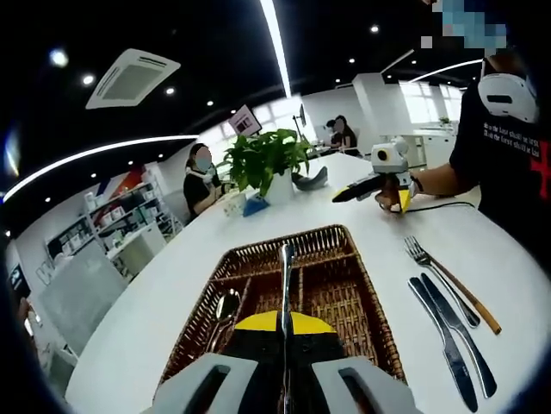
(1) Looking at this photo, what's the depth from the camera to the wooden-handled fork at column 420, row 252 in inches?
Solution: 9.7
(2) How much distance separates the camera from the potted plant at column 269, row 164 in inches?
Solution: 24.9
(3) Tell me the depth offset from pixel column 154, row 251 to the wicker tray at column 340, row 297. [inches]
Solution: -73.8
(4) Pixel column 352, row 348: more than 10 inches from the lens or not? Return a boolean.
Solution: False
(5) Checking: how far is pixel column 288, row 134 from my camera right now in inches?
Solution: 24.2
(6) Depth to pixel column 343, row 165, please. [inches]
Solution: 42.6
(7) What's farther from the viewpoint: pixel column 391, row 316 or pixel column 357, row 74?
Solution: pixel column 357, row 74
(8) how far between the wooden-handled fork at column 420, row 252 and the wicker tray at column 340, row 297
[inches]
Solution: 6.5
